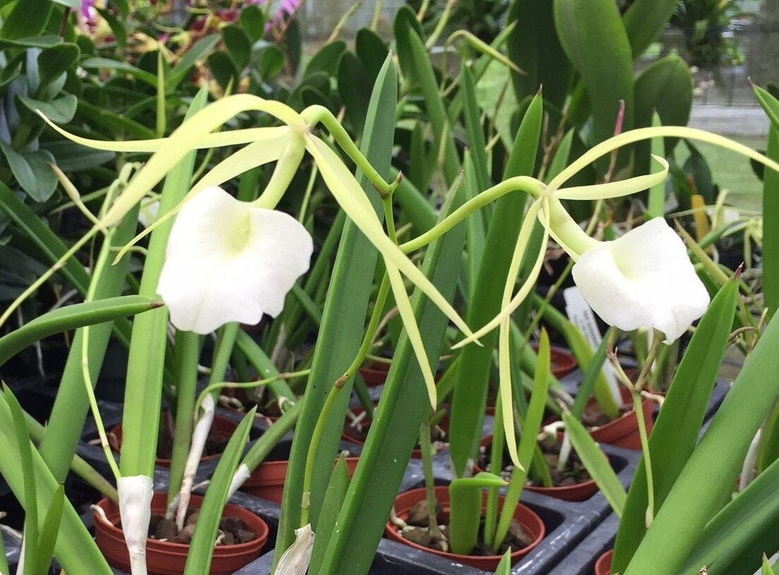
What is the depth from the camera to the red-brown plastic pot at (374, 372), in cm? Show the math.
Opposite edges: (359, 371), (388, 371)
Actual size parallel to the image plane ≈ 3.7 cm
Apparent size = 388 - 359 = 29 px
Focal length ≈ 780 px
Depth = focal length × actual size / apparent size = 780 × 3.7 / 29 = 99.5 cm
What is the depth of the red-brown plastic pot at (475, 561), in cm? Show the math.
Opposite edges: (394, 500), (535, 547)
Actual size parallel to the image plane ≈ 12.1 cm
Apparent size = √((535 - 394)² + (547 - 500)²) = 149 px
Depth = focal length × actual size / apparent size = 780 × 12.1 / 149 = 63.3 cm
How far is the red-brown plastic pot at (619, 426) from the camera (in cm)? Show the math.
Opposite edges: (627, 390), (596, 442)
Actual size parallel to the image plane ≈ 6.3 cm
Apparent size = √((627 - 596)² + (442 - 390)²) = 61 px
Depth = focal length × actual size / apparent size = 780 × 6.3 / 61 = 80.6 cm
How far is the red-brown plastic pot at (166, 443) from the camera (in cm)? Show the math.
Opposite edges: (108, 433), (230, 438)
Actual size parallel to the image plane ≈ 12.7 cm
Apparent size = √((230 - 108)² + (438 - 433)²) = 122 px
Depth = focal length × actual size / apparent size = 780 × 12.7 / 122 = 81.2 cm
